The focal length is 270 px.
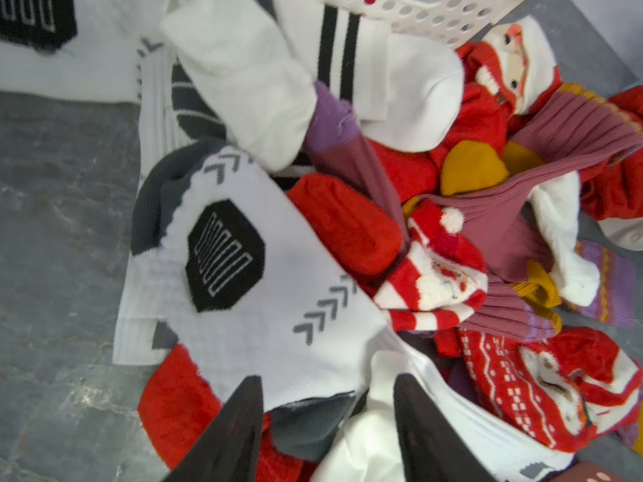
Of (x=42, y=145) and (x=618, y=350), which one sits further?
(x=618, y=350)

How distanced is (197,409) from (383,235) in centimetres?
13.4

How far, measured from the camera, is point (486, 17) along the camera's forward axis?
0.659 feet

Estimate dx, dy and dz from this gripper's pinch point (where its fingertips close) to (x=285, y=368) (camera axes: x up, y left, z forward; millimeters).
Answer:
(-9, 18, 37)

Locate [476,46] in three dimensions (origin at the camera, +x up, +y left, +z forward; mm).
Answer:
(157, -134, 230)

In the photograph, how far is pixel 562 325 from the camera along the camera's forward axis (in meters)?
0.285

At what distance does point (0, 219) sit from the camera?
0.480ft

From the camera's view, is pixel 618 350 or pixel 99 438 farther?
pixel 618 350

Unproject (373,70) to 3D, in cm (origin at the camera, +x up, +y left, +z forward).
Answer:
(11.6, -3.8, 19.6)

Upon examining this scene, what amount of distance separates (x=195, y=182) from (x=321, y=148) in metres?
0.072

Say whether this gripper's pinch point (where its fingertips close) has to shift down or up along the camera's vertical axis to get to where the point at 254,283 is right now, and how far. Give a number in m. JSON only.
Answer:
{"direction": "up", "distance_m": 0.030}

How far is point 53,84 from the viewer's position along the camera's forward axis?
0.154 m

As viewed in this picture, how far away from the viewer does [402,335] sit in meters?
0.208

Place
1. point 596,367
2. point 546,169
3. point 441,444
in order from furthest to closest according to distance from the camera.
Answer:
point 596,367
point 546,169
point 441,444

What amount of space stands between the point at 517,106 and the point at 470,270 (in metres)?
0.156

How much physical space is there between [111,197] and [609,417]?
425mm

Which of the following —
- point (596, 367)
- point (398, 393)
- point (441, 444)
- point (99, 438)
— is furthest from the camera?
point (596, 367)

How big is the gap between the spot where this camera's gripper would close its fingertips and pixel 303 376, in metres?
0.045

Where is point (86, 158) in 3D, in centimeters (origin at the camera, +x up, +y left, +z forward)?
(4.6, 13.9, 16.0)

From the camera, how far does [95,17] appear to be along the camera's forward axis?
0.526ft

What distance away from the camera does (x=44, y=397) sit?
0.484 feet

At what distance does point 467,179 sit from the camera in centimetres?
20.0

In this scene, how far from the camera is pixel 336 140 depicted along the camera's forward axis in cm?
15.0

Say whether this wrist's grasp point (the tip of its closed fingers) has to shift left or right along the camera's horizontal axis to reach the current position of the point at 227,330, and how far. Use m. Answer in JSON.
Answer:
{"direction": "left", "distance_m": 0.044}

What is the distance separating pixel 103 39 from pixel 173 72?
0.046m

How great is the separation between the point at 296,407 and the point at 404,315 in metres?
0.083
